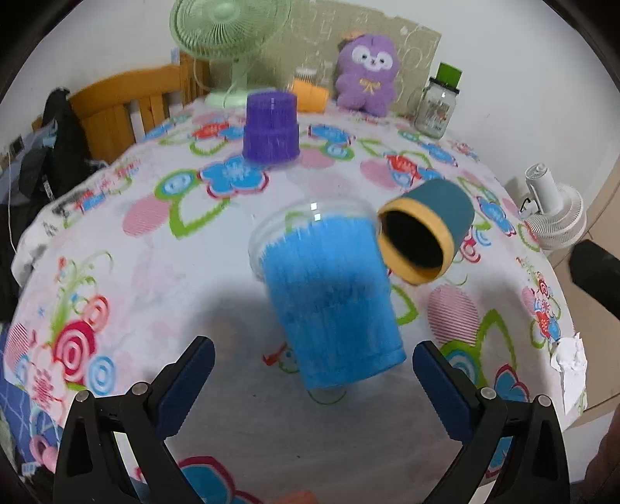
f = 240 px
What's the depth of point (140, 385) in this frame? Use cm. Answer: 6.4
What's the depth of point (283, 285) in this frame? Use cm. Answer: 10.8
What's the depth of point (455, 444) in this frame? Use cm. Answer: 10.7
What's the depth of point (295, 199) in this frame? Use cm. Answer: 22.0
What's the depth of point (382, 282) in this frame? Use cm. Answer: 11.1
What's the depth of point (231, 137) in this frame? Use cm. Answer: 29.1
